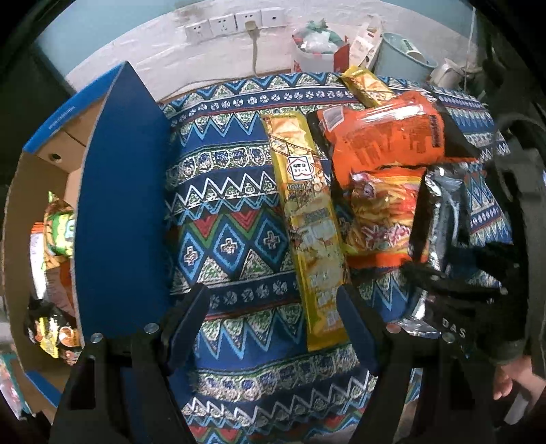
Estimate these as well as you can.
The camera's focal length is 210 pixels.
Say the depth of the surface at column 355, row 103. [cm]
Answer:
22.0 centimeters
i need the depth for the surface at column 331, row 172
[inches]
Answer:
7.0 inches
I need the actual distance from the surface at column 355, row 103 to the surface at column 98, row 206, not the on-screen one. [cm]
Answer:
28.8 centimeters
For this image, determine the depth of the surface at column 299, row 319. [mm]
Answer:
164 millimeters
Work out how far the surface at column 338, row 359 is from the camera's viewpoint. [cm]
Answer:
15.3 centimeters
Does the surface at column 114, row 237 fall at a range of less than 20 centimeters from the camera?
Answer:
yes
